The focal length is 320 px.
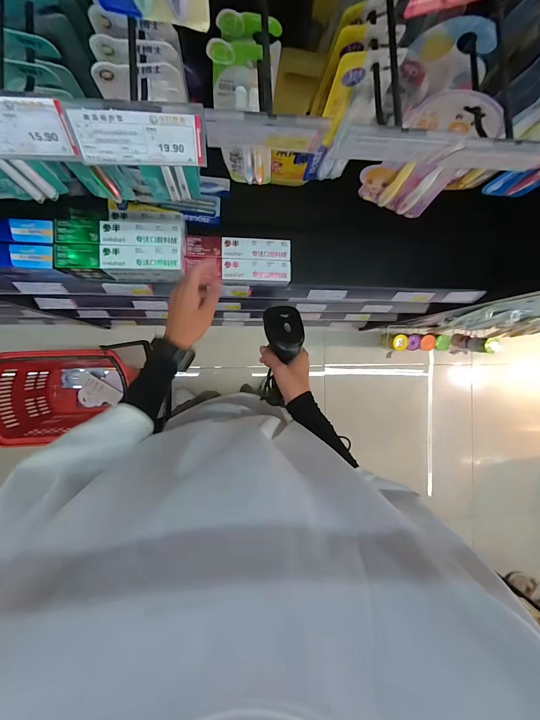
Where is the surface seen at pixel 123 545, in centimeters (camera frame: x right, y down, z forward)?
(-11.5, 14.5, 25.0)

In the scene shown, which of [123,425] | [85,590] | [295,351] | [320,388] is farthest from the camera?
[320,388]

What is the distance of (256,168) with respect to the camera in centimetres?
45.0

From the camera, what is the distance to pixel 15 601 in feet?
0.669

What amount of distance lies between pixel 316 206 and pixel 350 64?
41.5cm

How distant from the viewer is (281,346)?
20.28 inches

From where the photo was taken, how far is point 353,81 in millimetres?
327

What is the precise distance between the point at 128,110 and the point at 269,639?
14.63 inches

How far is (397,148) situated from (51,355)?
1173 mm

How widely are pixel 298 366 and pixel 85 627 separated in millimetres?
394

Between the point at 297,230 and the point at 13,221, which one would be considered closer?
the point at 13,221

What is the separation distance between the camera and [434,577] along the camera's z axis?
25.2cm

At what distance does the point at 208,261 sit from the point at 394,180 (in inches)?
11.83

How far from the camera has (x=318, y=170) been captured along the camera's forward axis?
492 mm

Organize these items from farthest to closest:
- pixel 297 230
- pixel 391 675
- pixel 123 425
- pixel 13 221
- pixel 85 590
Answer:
pixel 297 230
pixel 13 221
pixel 123 425
pixel 85 590
pixel 391 675

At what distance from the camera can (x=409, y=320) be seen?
1.221 m

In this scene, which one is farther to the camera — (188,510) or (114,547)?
(188,510)

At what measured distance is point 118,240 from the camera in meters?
0.599

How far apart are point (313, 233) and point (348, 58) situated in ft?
1.458

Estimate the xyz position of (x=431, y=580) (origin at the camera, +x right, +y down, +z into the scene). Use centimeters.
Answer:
(12.6, 17.1, 24.9)

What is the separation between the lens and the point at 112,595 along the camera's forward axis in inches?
8.36

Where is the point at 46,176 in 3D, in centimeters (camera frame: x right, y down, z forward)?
(-30.5, -25.0, 43.6)

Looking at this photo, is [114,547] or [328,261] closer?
[114,547]
